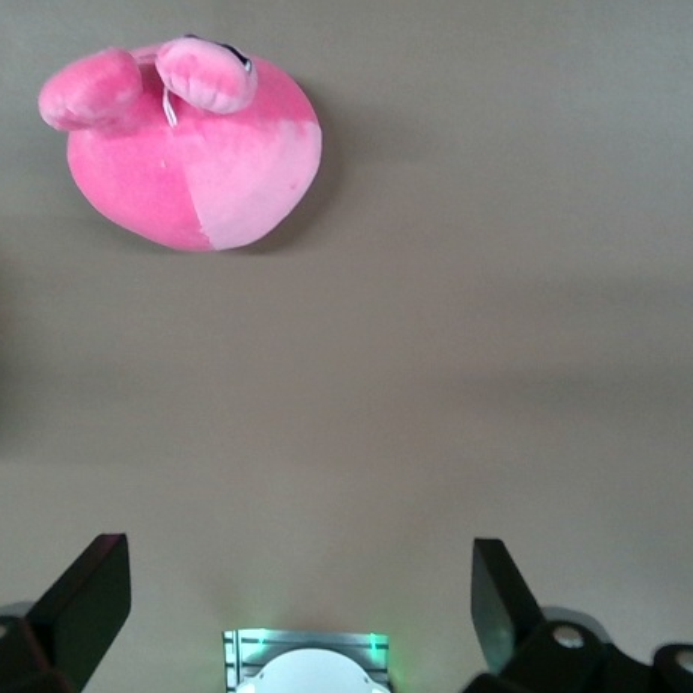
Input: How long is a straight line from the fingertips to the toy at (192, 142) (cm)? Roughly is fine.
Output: 29 centimetres
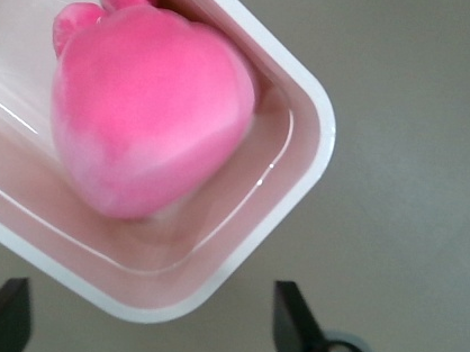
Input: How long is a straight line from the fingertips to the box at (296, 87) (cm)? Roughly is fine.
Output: 21 centimetres
